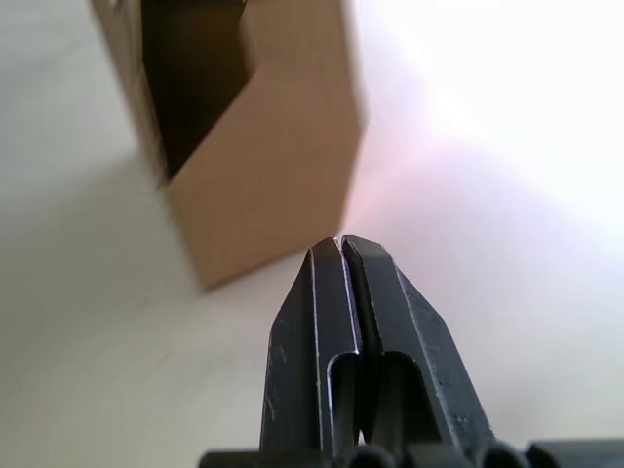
Check whether the box at pixel (263, 136) lies at a greater depth than the spot at (341, 279). True or false?
true

depth of the spot at (302, 169)
Use a full sentence.
From the lens, the spot at (302, 169) is about 129 millimetres away.

Which has the larger depth value, the spot at (331, 130) or the spot at (378, 404)? Use a full sentence.
Of the spot at (331, 130) and the spot at (378, 404), the camera is farther from the spot at (331, 130).

how far away is the spot at (362, 277) from the camera in this shot
Use a full sentence.
The estimated depth of the spot at (362, 277) from the camera is 73 millimetres.

Find the depth of the spot at (439, 318). Use a full sentence.
The depth at the spot at (439, 318) is 68 millimetres.

Please report the distance between the lens and the spot at (398, 276). Use a full sentence.
The distance between the camera and the spot at (398, 276) comes out to 73 millimetres.

